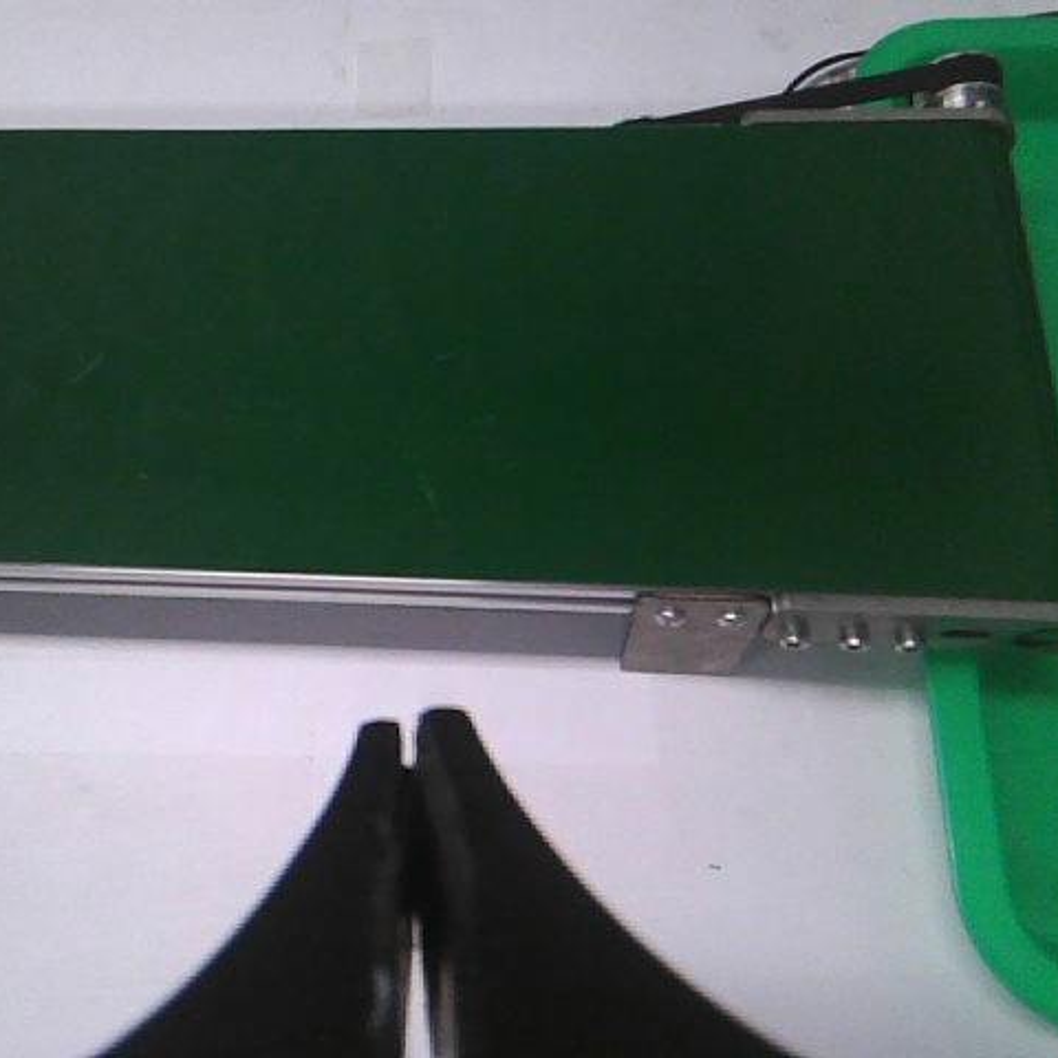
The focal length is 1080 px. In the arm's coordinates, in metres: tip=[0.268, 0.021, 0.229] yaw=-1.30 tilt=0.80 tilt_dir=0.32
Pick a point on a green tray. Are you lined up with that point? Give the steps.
Green tray: pixel (1026, 726)
Going straight down, the gripper lands at: (469, 919)
Gap right in the picture ≈ 0.165 m
Gap up in the picture ≈ 0.055 m
Picture right, in the arm's axes = (cos(yaw), sin(yaw)) = (cos(-1.30), sin(-1.30)) = (0.267, -0.964)
Picture up, in the arm's axes = (-sin(yaw), cos(yaw)) = (0.964, 0.267)
Move = gap right × picture right + gap up × picture up = 0.165 × (0.267, -0.964) + 0.055 × (0.964, 0.267) = (0.097, -0.144) m
Target = tip + move = (0.268, 0.021) + (0.097, -0.144) = (0.365, -0.123) m
Length of the move = √(0.097² + (-0.144)²) = 0.174 m
Lined up (within 0.02 m)? 0.174 ≥ 0.02, so no
